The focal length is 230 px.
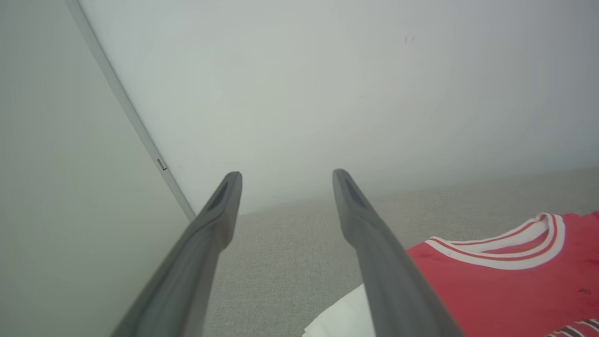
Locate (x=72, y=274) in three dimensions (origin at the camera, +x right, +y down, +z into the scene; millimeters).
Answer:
(-408, 205, 394)

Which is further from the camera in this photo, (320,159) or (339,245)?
(320,159)

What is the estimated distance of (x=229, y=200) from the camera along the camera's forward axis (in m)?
0.088

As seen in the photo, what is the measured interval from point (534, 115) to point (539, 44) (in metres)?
0.147

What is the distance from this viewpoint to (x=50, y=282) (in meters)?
0.361

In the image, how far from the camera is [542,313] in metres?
0.192

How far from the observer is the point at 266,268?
1.112 ft

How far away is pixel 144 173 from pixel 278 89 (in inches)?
15.99

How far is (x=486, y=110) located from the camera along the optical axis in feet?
1.575

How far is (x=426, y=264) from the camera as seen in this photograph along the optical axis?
10.69 inches

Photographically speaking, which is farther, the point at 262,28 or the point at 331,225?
the point at 262,28

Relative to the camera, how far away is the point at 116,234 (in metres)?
0.490

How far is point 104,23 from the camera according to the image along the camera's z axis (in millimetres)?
501

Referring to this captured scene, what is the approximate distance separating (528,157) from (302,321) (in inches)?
24.31

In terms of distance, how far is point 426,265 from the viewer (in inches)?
10.69

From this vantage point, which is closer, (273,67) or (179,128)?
(273,67)

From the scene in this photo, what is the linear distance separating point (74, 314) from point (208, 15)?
62.6 cm

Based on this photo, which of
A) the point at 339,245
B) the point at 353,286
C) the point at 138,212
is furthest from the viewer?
the point at 138,212

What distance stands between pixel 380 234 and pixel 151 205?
2.187 feet

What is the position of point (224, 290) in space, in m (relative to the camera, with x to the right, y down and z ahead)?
(-0.105, 0.184, 0.325)

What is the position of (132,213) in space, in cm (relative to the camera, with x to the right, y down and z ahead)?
(-39.1, 12.2, 53.5)

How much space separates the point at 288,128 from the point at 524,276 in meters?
0.472

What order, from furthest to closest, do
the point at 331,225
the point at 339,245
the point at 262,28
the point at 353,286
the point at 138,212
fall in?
the point at 138,212 → the point at 262,28 → the point at 331,225 → the point at 339,245 → the point at 353,286
